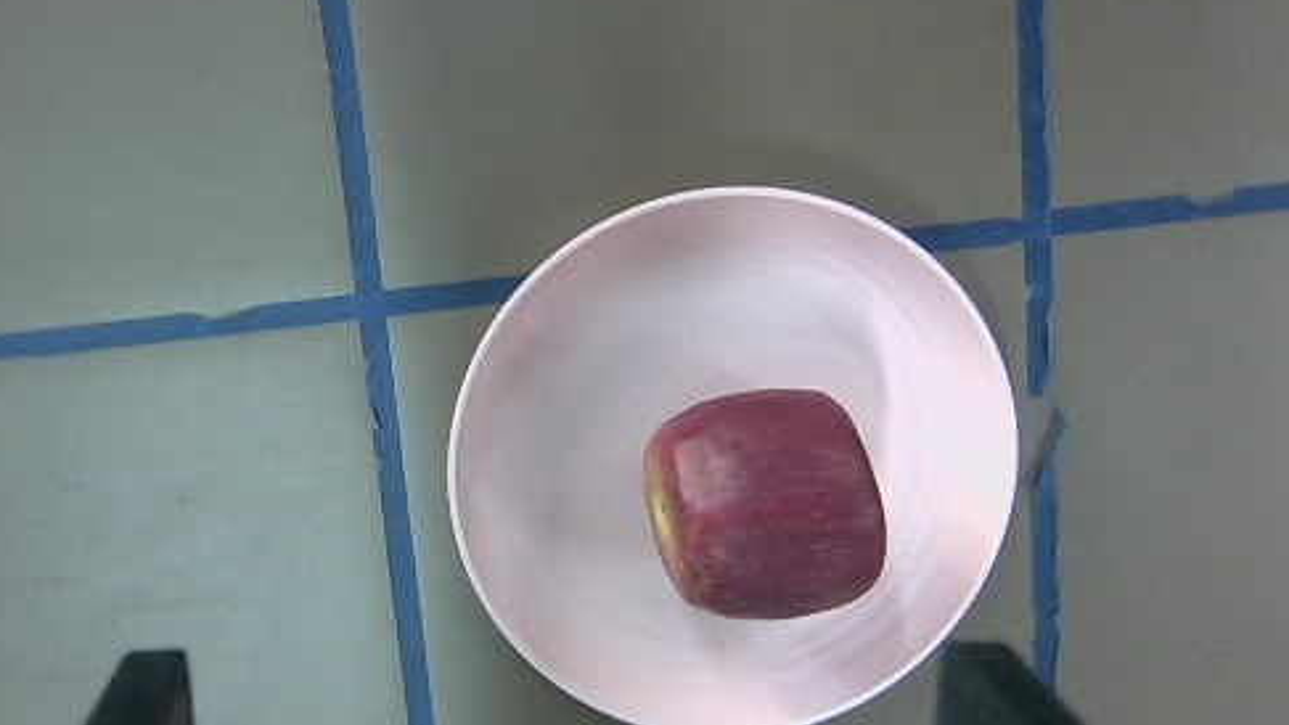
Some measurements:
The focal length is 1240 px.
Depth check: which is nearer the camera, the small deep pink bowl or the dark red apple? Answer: dark red apple
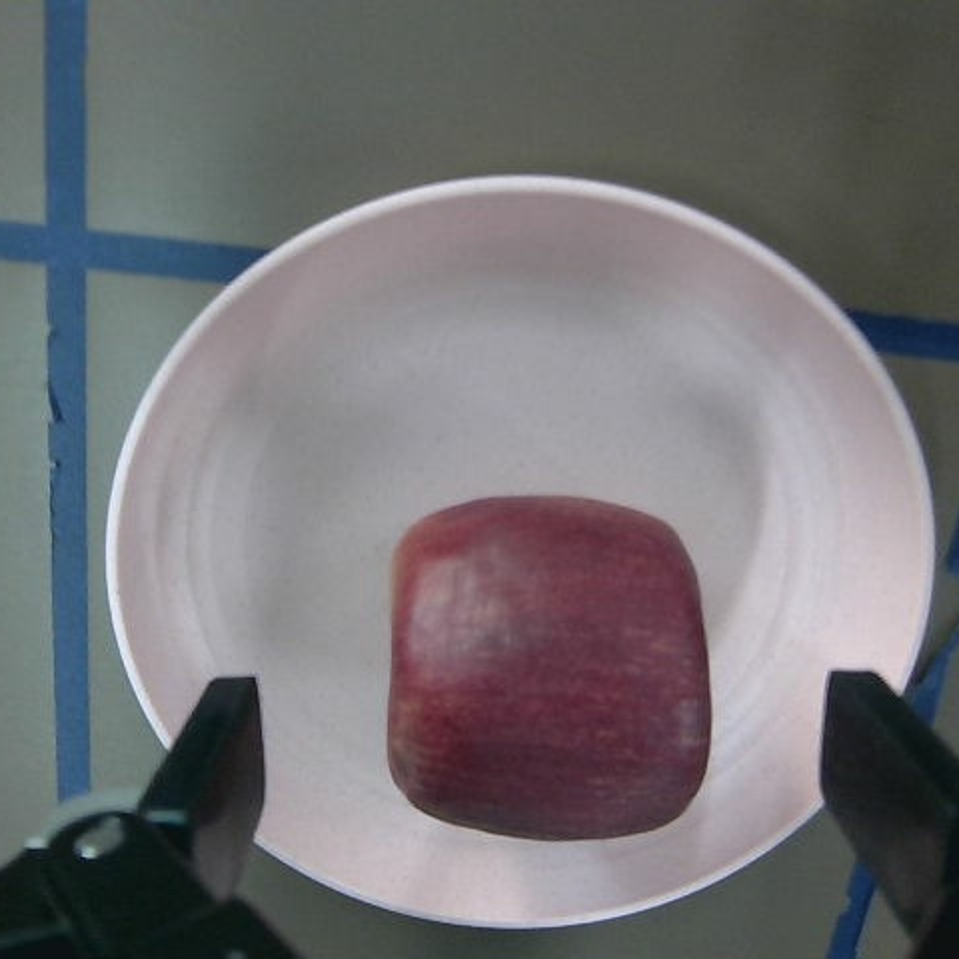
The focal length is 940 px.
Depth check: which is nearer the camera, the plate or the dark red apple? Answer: dark red apple
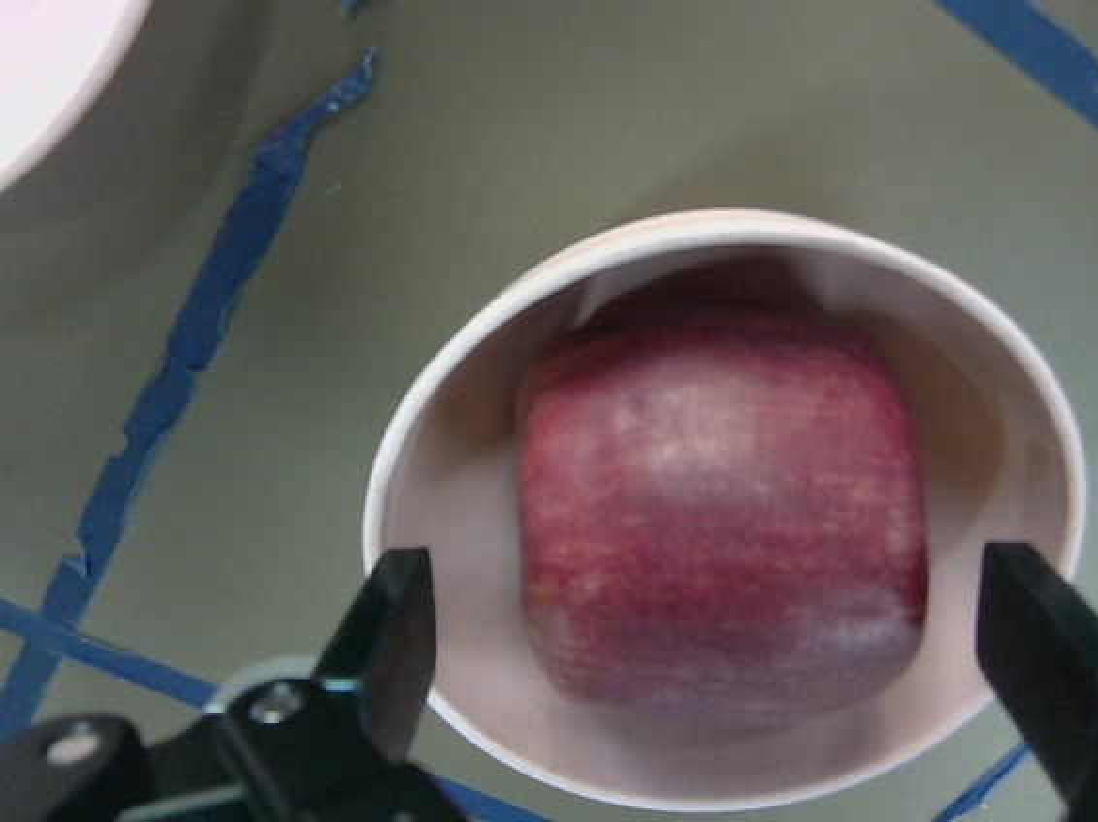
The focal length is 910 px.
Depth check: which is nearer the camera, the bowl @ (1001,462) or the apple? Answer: apple
